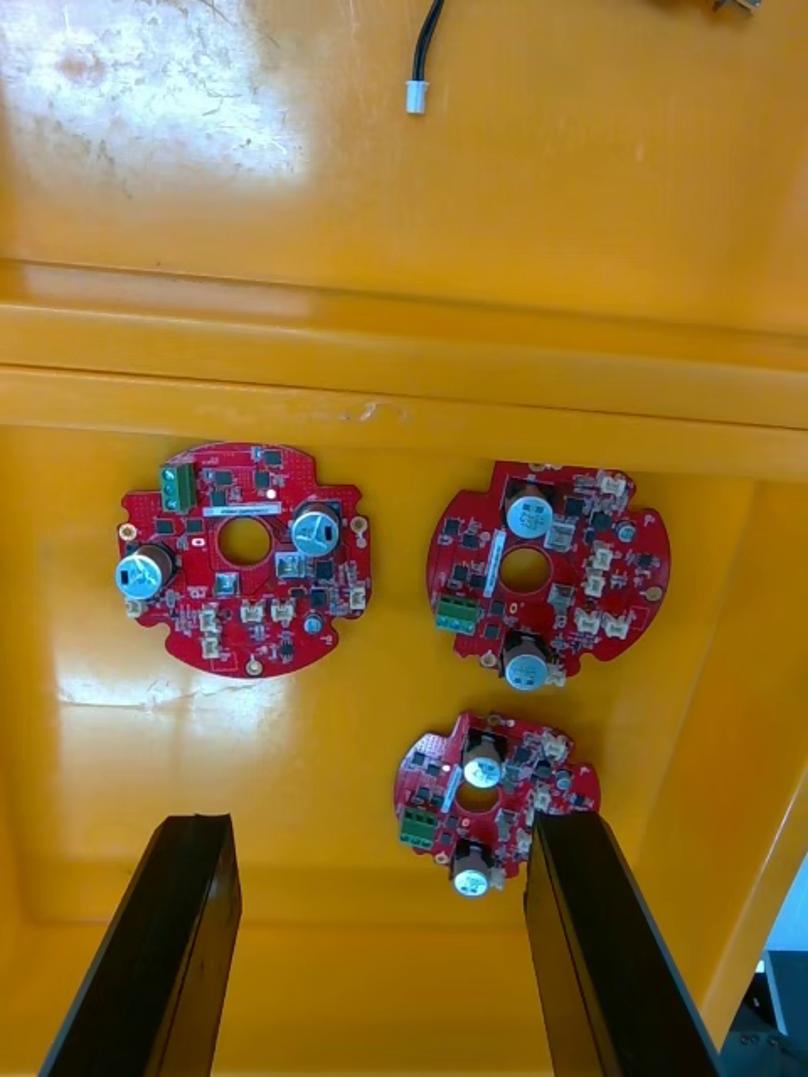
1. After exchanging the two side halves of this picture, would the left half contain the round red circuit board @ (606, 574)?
yes
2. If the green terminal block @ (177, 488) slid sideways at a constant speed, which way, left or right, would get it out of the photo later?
right
